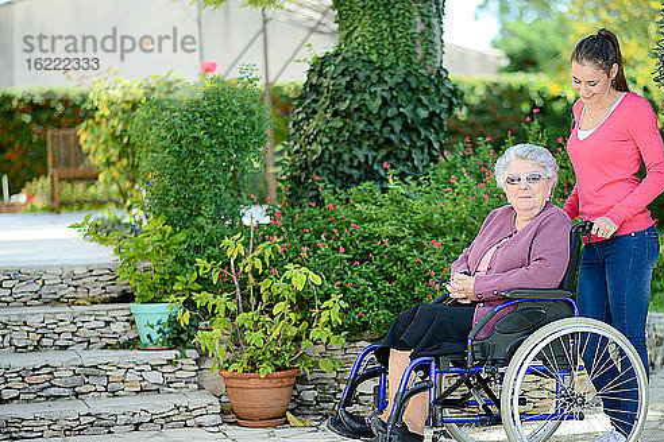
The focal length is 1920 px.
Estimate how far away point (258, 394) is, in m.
8.944
